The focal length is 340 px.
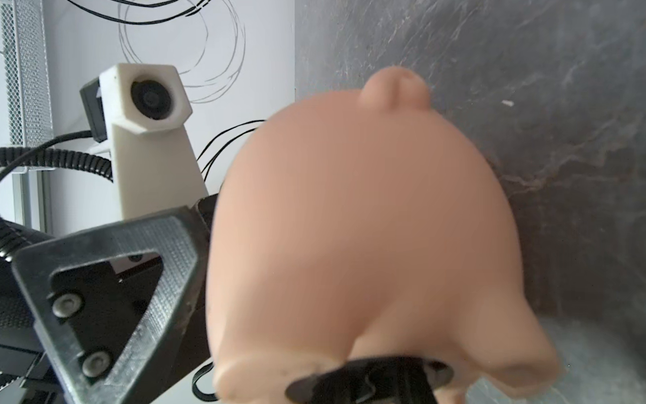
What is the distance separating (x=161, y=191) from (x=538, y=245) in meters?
0.180

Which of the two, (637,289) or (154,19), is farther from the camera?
(154,19)

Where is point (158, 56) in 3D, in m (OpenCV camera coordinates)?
(-0.268, -0.228, 0.593)

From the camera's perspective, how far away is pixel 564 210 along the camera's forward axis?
9.1 cm

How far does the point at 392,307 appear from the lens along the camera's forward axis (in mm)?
75

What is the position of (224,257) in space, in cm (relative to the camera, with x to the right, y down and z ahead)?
(-2.3, 1.2, 8.5)

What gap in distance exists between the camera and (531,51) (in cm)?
9.9

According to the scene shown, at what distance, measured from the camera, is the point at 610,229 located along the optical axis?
78 mm

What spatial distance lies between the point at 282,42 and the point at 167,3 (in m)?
0.189

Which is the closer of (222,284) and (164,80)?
(222,284)

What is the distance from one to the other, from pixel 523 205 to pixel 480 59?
0.058 meters

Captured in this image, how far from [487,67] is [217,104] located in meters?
0.569

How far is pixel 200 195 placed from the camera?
207 mm

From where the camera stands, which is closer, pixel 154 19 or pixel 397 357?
pixel 397 357

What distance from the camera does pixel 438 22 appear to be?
152mm

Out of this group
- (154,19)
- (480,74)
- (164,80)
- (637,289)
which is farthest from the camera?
(154,19)

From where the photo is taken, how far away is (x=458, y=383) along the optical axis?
8.4 cm

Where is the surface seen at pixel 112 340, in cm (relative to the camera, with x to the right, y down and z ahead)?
(-7.1, 4.4, 13.0)

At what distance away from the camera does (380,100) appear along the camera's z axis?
0.087m

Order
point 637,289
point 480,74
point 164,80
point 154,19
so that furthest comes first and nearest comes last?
point 154,19 > point 164,80 > point 480,74 > point 637,289

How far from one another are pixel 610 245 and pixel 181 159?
199 mm

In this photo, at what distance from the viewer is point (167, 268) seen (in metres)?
0.105

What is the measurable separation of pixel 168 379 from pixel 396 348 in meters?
0.103
